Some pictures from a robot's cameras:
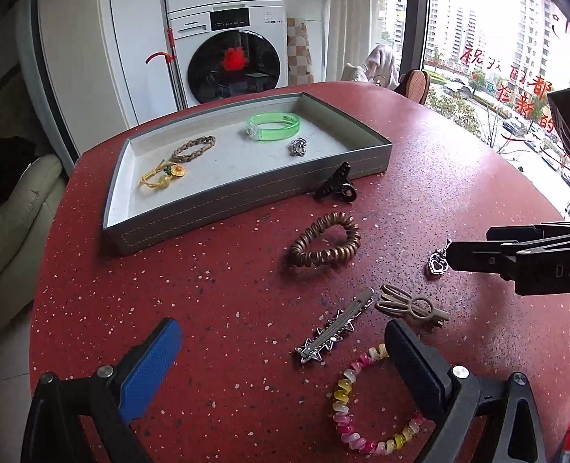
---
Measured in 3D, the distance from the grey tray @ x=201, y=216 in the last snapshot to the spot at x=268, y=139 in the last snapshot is 15.2 cm.
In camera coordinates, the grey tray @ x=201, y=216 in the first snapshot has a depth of 19.5 cm.
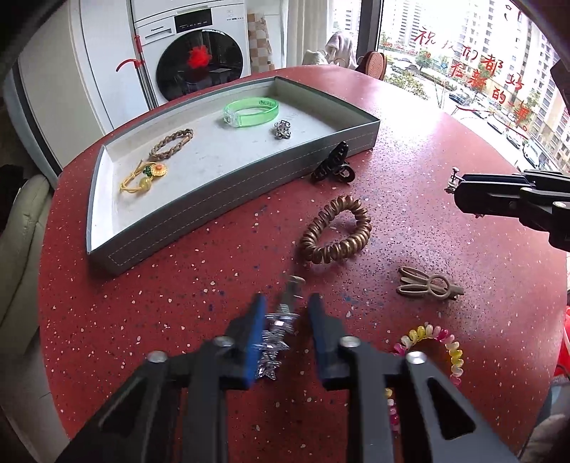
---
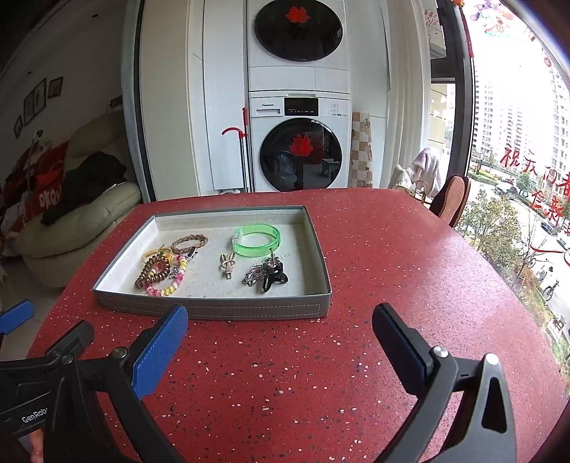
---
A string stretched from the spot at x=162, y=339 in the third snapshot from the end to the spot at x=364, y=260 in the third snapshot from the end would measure 14.6 cm.
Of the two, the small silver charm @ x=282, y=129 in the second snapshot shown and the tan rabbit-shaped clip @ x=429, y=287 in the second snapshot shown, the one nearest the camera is the tan rabbit-shaped clip.
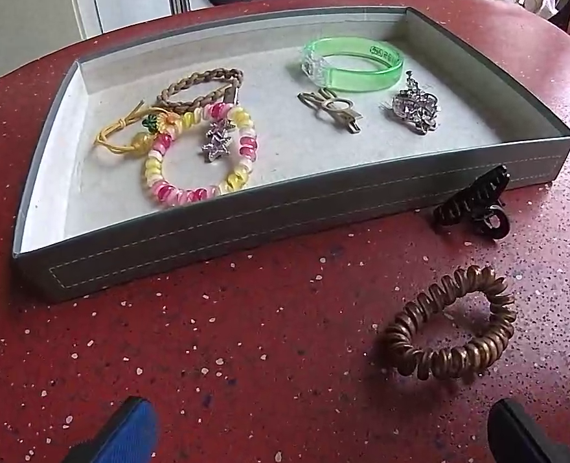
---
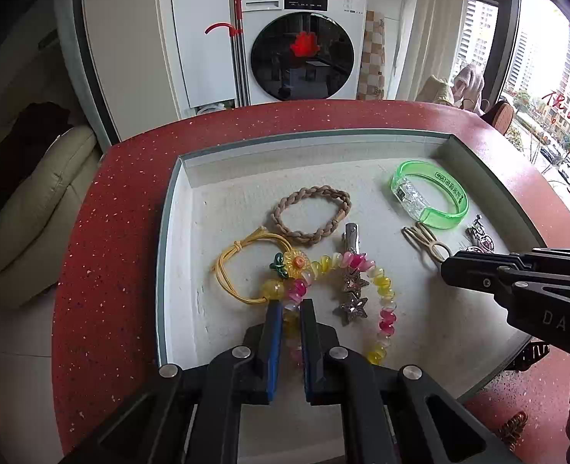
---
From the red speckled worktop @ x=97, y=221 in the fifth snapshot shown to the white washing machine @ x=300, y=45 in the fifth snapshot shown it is 107.5 cm.
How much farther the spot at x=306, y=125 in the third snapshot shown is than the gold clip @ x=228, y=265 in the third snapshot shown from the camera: 83.6 cm.
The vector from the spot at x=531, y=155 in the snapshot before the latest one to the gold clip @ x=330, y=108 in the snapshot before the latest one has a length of 12.1 cm.
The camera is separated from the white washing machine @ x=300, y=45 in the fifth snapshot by 82.0 cm.
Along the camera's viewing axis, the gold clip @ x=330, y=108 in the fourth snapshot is 23.9 cm out.
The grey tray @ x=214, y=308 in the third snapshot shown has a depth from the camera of 20.5 cm.
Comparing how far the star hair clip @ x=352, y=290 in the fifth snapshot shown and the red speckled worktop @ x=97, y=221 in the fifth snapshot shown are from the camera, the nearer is the star hair clip.
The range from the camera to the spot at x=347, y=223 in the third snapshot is 39.0 cm.
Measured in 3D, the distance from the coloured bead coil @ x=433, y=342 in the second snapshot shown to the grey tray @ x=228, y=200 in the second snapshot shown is 17.6 cm.
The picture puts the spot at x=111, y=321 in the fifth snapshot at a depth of 12.6 cm.
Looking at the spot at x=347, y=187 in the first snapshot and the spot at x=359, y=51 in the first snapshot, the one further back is the spot at x=359, y=51 in the first snapshot.
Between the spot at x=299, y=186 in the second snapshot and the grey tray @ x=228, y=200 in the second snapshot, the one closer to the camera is the grey tray @ x=228, y=200 in the second snapshot.
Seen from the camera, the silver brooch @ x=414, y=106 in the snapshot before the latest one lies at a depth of 23.7 cm.
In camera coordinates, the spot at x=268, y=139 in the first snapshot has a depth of 29.4 cm.
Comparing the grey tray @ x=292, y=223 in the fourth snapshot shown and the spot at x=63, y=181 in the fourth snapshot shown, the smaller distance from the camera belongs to the grey tray @ x=292, y=223 in the fourth snapshot shown.
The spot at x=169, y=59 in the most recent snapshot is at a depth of 56.2 cm.
